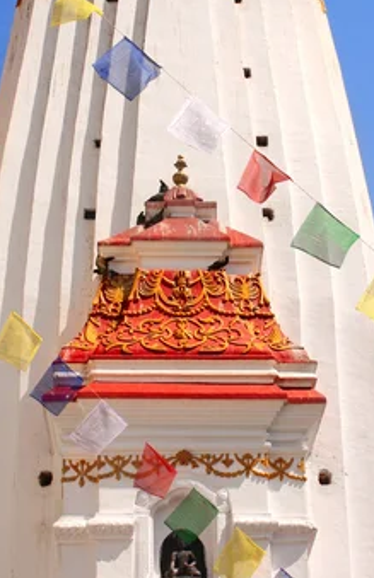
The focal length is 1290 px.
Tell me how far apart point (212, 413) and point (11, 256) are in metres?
4.79

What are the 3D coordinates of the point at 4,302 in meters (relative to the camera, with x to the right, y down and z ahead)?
(-2.49, 0.18, 17.68)

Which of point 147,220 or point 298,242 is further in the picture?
point 147,220

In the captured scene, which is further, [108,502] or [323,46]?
[323,46]

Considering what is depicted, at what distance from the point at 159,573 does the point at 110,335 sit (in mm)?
2883

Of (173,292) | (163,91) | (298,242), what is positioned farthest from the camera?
(163,91)

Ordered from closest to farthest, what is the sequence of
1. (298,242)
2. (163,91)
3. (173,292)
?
(298,242), (173,292), (163,91)

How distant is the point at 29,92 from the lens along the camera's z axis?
19464 mm

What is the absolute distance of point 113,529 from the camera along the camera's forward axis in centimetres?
1401

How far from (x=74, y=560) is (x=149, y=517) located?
0.95 m

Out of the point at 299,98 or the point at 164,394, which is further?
the point at 299,98

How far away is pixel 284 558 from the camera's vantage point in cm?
1435

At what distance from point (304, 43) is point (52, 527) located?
871cm

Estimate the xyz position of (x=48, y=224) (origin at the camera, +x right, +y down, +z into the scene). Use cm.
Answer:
(-193, -91, 1810)

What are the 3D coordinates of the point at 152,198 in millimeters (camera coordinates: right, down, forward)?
(-446, -1184, 16877)

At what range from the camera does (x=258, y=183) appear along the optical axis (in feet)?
45.0

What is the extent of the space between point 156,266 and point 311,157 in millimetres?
3691

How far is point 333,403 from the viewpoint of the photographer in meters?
16.9

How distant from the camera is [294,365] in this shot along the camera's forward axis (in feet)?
49.9

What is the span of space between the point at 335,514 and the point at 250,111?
6067 millimetres

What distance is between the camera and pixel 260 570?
14.0 meters

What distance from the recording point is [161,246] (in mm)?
16058

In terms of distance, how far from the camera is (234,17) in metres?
19.7
